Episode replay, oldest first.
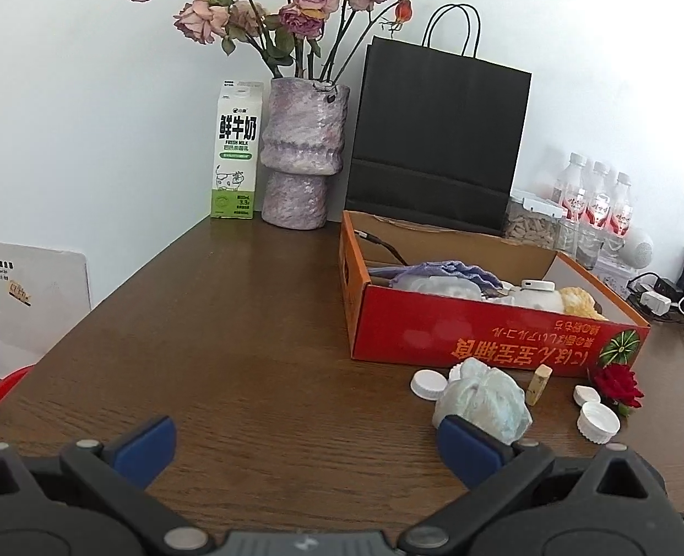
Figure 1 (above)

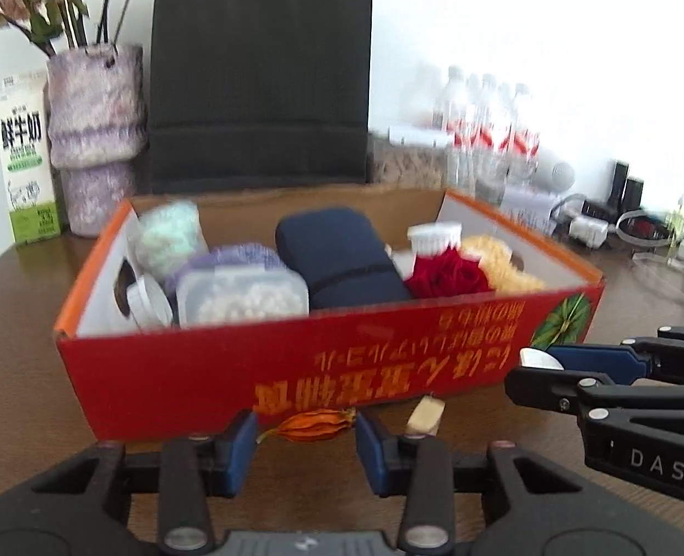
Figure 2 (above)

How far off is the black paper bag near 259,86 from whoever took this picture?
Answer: 43.4cm
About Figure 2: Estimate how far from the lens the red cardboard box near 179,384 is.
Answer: 17.3cm
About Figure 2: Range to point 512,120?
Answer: 58.2cm
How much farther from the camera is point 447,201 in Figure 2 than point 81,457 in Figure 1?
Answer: 36.4cm
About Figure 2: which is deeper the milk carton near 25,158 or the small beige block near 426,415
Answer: The milk carton
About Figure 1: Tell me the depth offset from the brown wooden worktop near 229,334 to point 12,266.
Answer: 48.9cm
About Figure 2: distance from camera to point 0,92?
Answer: 36.3cm
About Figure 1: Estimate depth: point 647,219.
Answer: 71.9cm
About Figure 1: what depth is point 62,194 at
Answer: 77.3cm
